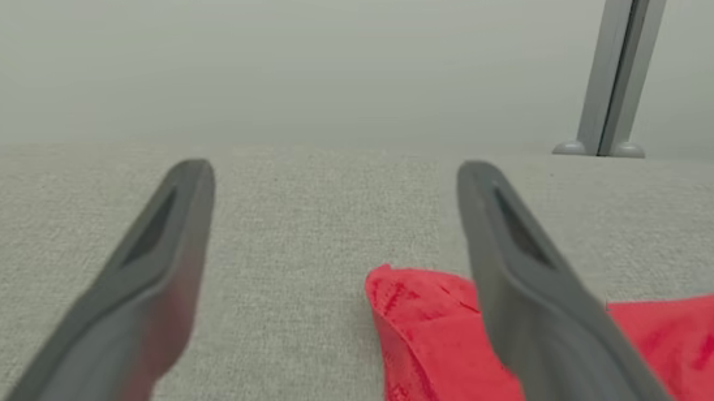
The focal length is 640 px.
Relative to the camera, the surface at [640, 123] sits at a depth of 0.783 metres.
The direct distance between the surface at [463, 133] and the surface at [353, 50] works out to 0.172 metres.
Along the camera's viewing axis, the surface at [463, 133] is 0.792 metres out.
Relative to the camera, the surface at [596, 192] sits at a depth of 0.427 metres.
